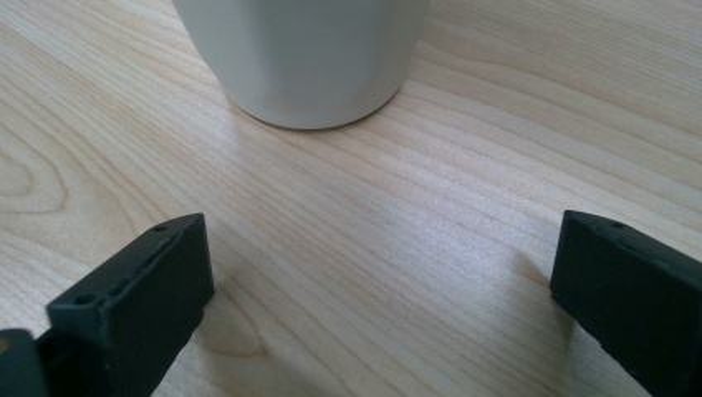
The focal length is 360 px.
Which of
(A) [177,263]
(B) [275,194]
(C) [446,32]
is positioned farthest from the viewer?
(C) [446,32]

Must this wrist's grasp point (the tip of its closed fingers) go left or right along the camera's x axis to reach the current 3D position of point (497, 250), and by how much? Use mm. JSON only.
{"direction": "right", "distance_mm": 33}

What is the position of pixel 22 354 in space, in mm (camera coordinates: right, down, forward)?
(-40, 19, 43)

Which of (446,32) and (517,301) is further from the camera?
(446,32)

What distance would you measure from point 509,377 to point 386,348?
0.03 metres

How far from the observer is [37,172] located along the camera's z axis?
0.373 feet

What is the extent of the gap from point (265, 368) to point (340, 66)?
7.9cm

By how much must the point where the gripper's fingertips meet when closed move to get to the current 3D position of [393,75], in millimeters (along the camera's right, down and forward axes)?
(5, -45, 1)

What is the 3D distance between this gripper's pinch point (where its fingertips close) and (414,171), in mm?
19

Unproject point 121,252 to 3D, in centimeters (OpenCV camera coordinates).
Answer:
(-4.0, 1.0, 6.3)

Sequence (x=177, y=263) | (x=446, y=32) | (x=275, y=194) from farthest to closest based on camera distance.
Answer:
(x=446, y=32) → (x=275, y=194) → (x=177, y=263)

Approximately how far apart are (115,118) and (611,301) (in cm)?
15.0

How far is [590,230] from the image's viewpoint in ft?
0.24

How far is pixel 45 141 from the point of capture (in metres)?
0.12

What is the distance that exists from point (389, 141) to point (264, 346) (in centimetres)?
7.2

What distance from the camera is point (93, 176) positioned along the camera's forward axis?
113 millimetres

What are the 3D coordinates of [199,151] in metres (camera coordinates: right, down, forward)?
(-0.049, -0.015, 0.118)

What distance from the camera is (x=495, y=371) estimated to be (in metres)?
0.09

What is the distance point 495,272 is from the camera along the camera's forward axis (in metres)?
0.10

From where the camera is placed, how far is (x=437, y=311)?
95 millimetres

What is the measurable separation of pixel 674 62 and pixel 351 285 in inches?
5.91

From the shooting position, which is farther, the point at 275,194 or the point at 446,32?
the point at 446,32

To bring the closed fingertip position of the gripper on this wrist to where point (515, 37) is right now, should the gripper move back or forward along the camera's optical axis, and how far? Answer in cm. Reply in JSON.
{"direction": "forward", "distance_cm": 3.0}

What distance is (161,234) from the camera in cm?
6.8

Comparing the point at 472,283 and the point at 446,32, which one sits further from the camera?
the point at 446,32

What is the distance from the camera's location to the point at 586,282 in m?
0.07

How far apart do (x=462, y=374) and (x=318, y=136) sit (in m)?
0.08
